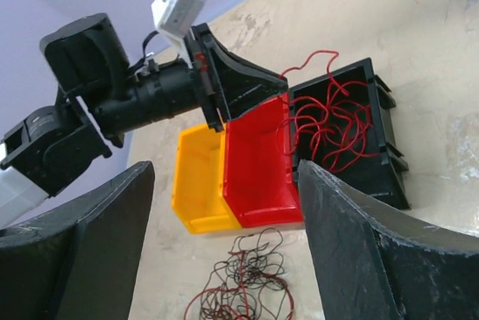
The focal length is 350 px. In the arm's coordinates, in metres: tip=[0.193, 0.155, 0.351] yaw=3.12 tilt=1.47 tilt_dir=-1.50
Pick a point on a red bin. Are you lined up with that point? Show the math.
Red bin: at (261, 196)
Where the gripper would land if lowered vertically: (448, 268)
Error right in the image ≈ -0.232 m
Error up in the image ≈ 0.137 m
Image right, in the arm's axes = (cos(yaw), sin(yaw)) = (cos(3.12), sin(3.12)) = (-1.000, 0.022)
Image up, in the arm's axes = (-sin(yaw), cos(yaw)) = (-0.022, -1.000)
Move = error right × image right + error up × image up = -0.232 × (-1.000, 0.022) + 0.137 × (-0.022, -1.000) = (0.229, -0.142) m
Goal = tip + move = (0.193, 0.155) + (0.229, -0.142) = (0.422, 0.013) m
Length of the move = √(0.229² + (-0.142)²) = 0.269 m
Lined up (within 0.02 m)? 0.269 ≥ 0.02, so no
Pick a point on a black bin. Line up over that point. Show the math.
Black bin: at (374, 175)
Where the gripper would land if lowered vertically: (448, 268)
Error right in the image ≈ -0.050 m
Error up in the image ≈ 0.119 m
Image right, in the arm's axes = (cos(yaw), sin(yaw)) = (cos(3.12), sin(3.12)) = (-1.000, 0.022)
Image up, in the arm's axes = (-sin(yaw), cos(yaw)) = (-0.022, -1.000)
Move = error right × image right + error up × image up = -0.050 × (-1.000, 0.022) + 0.119 × (-0.022, -1.000) = (0.047, -0.120) m
Goal = tip + move = (0.193, 0.155) + (0.047, -0.120) = (0.240, 0.035) m
Length of the move = √(0.047² + (-0.120)²) = 0.129 m
Lined up already (within 0.02 m)? 0.129 ≥ 0.02, so no
